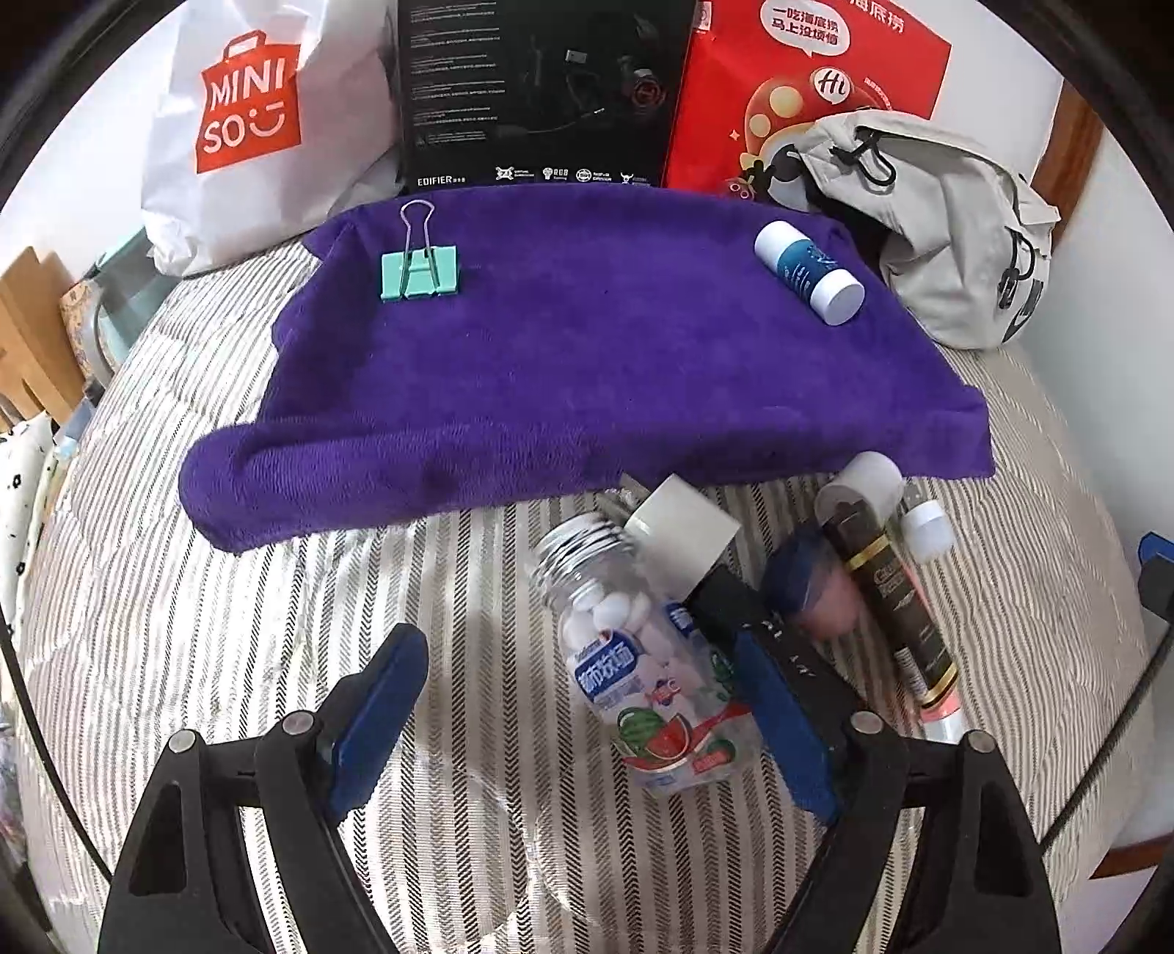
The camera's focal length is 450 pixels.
Poking the bottle at column 646, row 671 so it drifts toward the teal binder clip at column 413, row 273: left or right side, as the camera sees it?
right

If the bottle at column 646, row 671 were moved to exactly where the teal binder clip at column 413, row 273 is, would it look bigger in the photo?
no

Rebuilding this photo as paper cutout layers, should the teal binder clip at column 413, row 273 be placed in front of the bottle at column 646, row 671?
no

